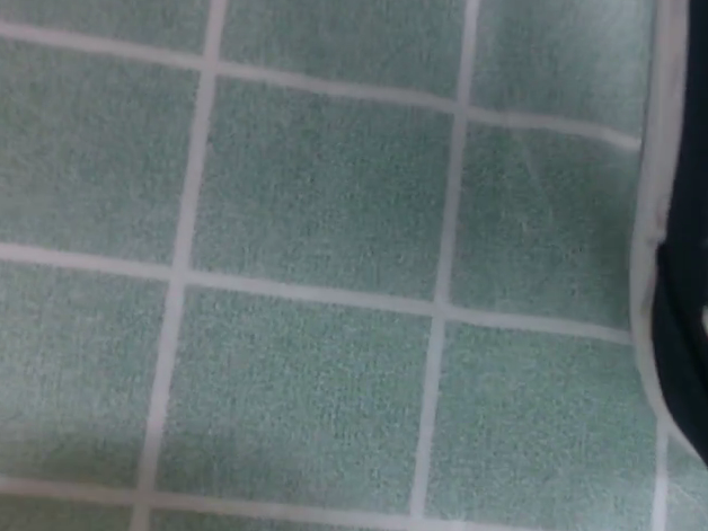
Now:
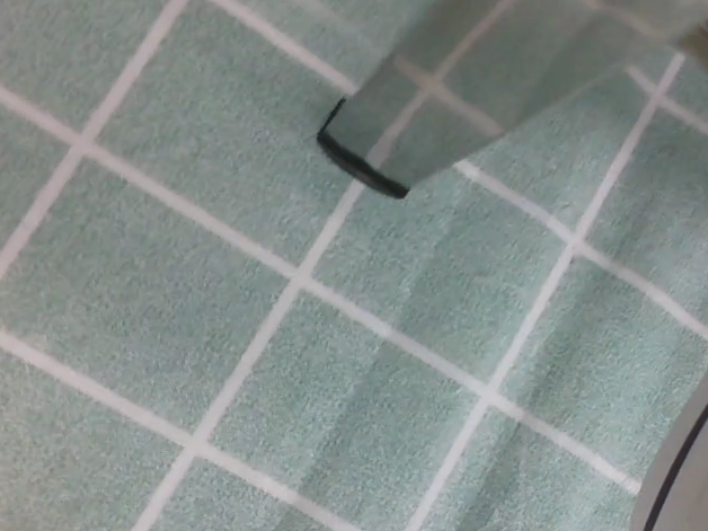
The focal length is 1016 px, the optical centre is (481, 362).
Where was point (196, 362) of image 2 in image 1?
[142, 191]
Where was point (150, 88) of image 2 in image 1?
out of view
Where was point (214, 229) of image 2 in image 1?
[98, 50]
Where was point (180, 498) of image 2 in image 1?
[189, 334]
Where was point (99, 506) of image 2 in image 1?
[109, 372]
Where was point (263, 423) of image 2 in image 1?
[239, 227]
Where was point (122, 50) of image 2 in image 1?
out of view
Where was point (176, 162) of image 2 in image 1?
out of view
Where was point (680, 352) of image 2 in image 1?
out of view
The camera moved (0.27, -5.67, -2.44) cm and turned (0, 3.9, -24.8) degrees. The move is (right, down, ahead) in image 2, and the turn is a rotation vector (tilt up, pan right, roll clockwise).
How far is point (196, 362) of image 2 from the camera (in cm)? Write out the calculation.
Match in image 1: (142, 191)
Lens distortion: small
With the camera's turn undone = (142, 191) rotated by (0, -3.9, 24.8) degrees = (172, 43)
Shift in y = 43 - 362 = -319 px
Pixels from centre = 43 - 362 = -319 px
Depth = (focal length * move down - pixels from centre * move ahead) / shift = (1016 * (-5.67) - (-319) * (-2.44)) / (-319) = (-5760.72 - 778.36) / (-319) = -6539.08 / (-319) = 20.5 cm
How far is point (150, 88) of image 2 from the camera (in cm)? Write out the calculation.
Match in image 1: out of view, so can't triangulate
Estimated depth ≈ 20.4 cm
